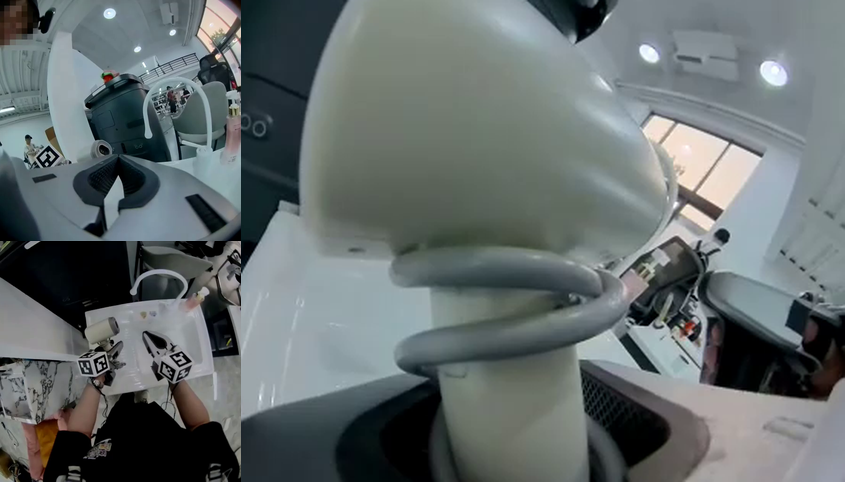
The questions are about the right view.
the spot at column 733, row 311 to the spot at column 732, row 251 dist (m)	4.81
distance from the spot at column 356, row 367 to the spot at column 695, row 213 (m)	5.76
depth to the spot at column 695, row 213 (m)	4.64
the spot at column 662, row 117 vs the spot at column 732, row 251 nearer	spot at column 732, row 251
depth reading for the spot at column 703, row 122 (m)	4.87
